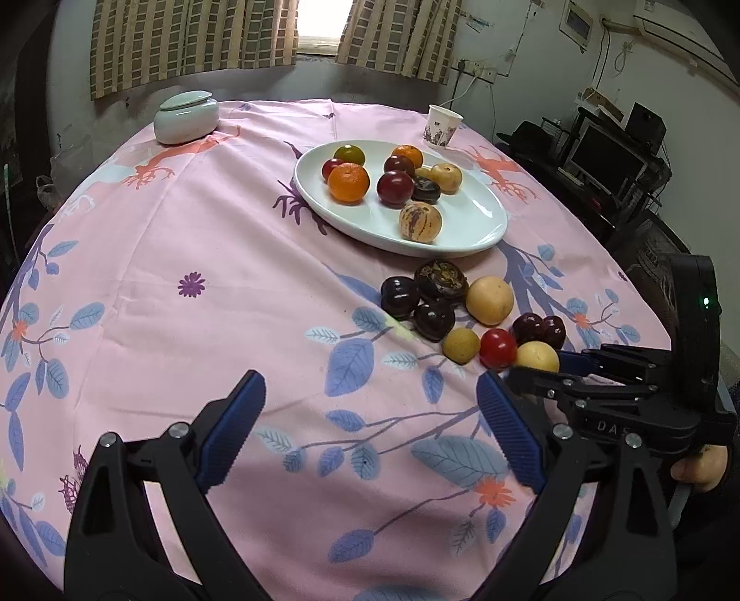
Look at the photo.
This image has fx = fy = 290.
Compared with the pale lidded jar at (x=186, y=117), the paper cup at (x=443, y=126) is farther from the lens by 12.0 centimeters.
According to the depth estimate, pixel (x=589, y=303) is 28.0 centimeters from the camera.
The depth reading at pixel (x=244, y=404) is 9.2 centimeters.
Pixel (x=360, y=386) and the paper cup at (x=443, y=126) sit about 51.3 centimeters from each other.
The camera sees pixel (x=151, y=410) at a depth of 12.9 centimeters.
